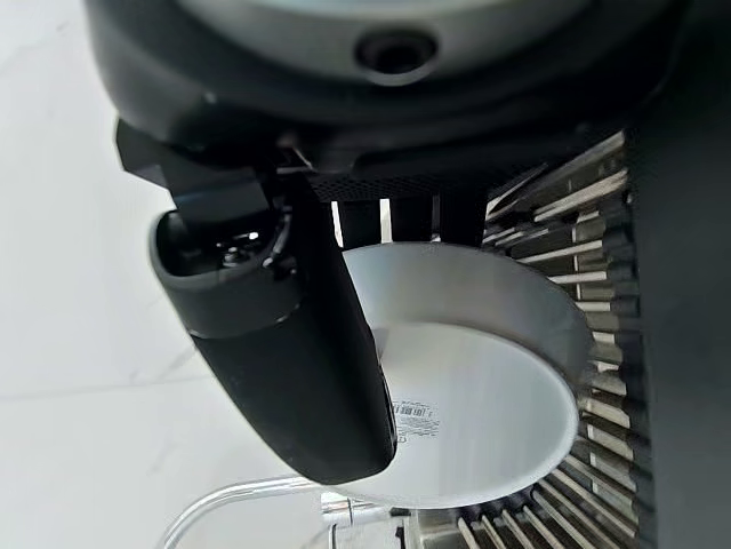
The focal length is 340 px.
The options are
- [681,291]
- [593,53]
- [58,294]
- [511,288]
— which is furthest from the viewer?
[58,294]

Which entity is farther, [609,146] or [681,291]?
[609,146]

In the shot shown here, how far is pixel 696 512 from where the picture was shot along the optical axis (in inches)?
2.62

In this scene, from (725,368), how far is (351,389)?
0.069 meters

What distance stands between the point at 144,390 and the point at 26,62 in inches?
18.47

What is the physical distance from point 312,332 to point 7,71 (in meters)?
0.677

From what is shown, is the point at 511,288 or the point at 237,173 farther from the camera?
the point at 511,288

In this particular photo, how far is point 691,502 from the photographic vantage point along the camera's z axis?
67 mm

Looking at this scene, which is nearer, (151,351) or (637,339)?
(637,339)

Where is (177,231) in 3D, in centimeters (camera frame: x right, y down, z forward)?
(-3.3, -0.9, 6.1)

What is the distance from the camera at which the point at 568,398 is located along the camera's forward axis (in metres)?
0.119

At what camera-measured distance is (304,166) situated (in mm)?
61

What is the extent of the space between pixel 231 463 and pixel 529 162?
570mm

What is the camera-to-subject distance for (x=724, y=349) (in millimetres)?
61

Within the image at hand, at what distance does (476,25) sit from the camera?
0.138 feet

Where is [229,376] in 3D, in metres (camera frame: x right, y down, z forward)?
(-0.026, 0.018, 0.068)

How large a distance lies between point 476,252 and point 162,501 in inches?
23.52

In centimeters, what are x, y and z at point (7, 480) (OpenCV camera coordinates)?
(-50.1, 27.4, 47.3)

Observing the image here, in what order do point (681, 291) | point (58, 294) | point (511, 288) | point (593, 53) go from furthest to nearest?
point (58, 294) > point (511, 288) > point (681, 291) > point (593, 53)

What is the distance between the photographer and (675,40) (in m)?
0.050

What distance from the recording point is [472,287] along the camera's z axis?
11.2cm

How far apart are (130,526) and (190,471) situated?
11.4cm

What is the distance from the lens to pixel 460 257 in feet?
0.376
